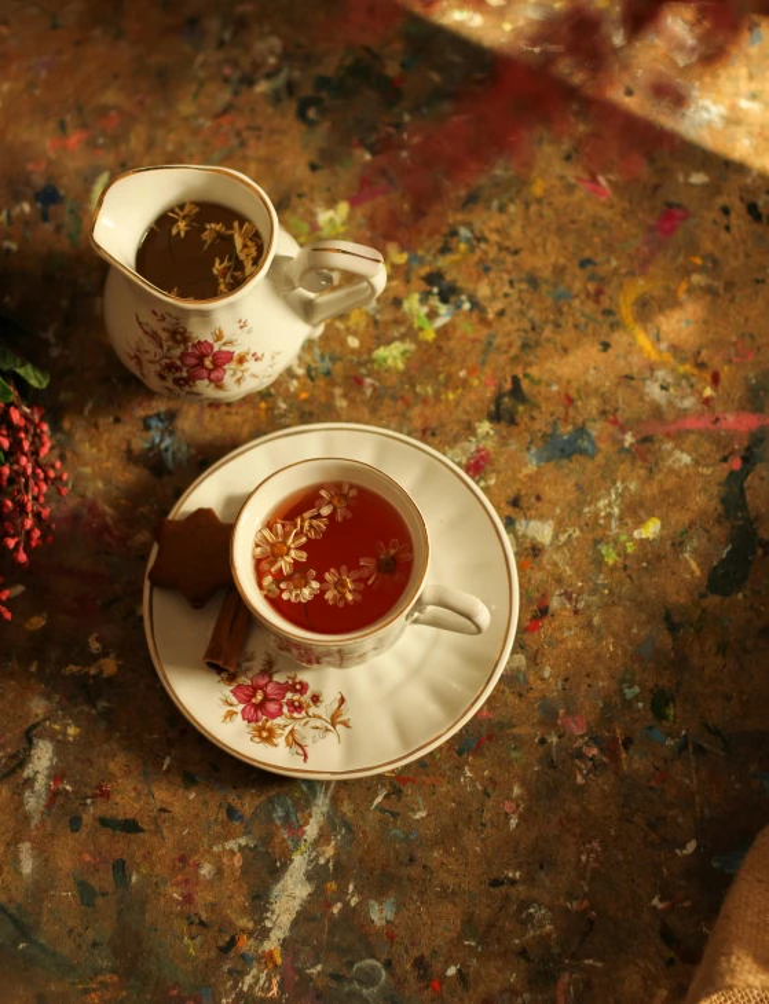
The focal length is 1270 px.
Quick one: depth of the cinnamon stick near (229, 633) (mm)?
494 millimeters.
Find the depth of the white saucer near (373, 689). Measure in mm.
497 millimeters.
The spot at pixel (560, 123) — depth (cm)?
59.9 centimeters.
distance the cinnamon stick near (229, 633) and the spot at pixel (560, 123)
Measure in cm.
29.1 centimeters.
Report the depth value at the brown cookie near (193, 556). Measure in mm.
496 millimeters.
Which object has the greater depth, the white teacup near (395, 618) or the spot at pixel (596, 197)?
The spot at pixel (596, 197).
